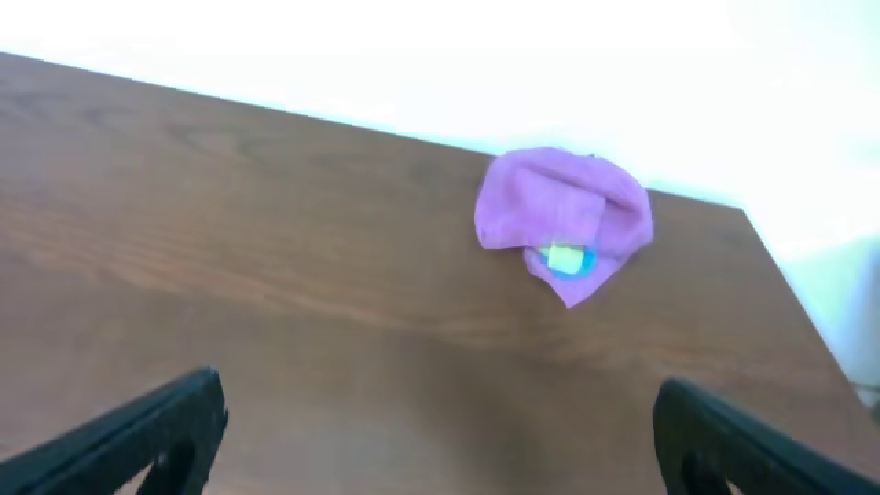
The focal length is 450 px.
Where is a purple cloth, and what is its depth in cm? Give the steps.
Pixel: (560, 198)
Opposite edges: (491, 164), (626, 260)
Size in pixels = √((626 - 491)² + (260 - 164)²) = 166 px
True size ≈ 21.7 cm
Depth = focal length × true size / size in pixels = 450 × 21.7 / 166 = 58.8 cm
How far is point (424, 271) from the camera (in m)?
0.514
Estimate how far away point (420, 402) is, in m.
0.408
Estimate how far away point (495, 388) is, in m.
0.432
